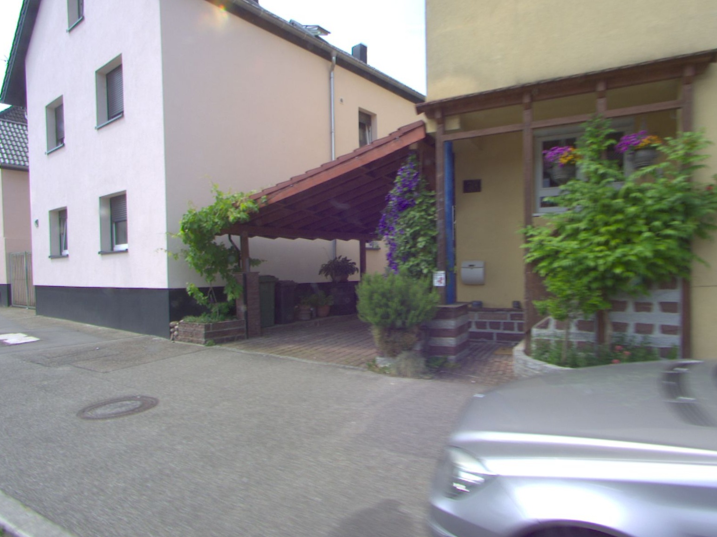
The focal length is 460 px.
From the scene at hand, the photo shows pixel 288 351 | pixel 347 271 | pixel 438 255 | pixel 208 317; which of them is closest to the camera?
pixel 438 255

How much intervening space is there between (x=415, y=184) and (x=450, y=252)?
1088 millimetres

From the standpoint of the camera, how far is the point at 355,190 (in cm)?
884

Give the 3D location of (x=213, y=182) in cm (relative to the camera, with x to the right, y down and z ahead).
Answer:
(-302, -173, 979)

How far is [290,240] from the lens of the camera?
11371mm

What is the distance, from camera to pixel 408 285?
6.14 metres

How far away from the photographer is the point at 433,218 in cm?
662

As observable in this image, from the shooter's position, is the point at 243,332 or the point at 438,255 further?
the point at 243,332

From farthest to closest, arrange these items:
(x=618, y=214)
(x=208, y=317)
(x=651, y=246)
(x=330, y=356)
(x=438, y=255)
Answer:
(x=208, y=317) → (x=330, y=356) → (x=438, y=255) → (x=618, y=214) → (x=651, y=246)

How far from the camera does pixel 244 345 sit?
26.9ft

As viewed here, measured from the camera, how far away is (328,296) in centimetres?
1132

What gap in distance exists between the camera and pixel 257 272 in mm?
10631

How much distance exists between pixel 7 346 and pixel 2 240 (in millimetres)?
12503

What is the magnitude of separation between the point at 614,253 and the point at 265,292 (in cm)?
672

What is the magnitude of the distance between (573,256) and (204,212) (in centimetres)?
633

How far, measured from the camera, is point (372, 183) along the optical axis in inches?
340

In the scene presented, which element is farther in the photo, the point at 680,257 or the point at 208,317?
the point at 208,317

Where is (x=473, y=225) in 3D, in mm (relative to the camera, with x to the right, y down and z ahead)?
(1968, -708, 7727)

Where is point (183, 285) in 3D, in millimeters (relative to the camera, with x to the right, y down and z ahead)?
(-3458, 322, 9297)

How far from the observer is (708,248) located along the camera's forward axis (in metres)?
5.05

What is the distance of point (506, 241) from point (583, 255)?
93.9 inches

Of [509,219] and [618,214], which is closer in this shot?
[618,214]

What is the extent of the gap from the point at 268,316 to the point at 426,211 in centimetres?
458
